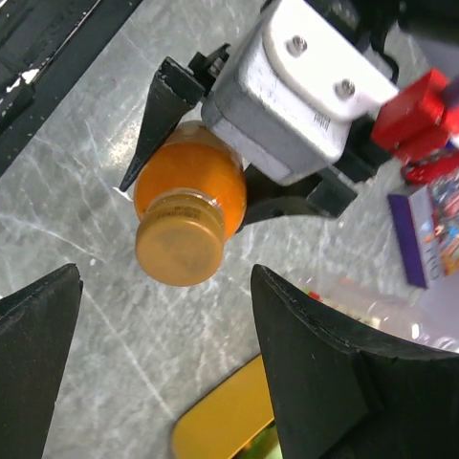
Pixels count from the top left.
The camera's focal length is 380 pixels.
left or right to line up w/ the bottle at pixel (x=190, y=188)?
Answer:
right
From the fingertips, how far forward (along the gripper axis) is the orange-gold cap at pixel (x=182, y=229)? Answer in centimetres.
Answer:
around 1.9 cm
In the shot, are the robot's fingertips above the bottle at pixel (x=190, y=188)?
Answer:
no
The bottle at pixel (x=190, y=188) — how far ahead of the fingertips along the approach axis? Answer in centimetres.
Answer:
around 4.9 cm
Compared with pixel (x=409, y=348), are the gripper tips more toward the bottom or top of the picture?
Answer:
top
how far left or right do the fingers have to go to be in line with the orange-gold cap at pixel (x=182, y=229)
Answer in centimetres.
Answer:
0.7 cm right
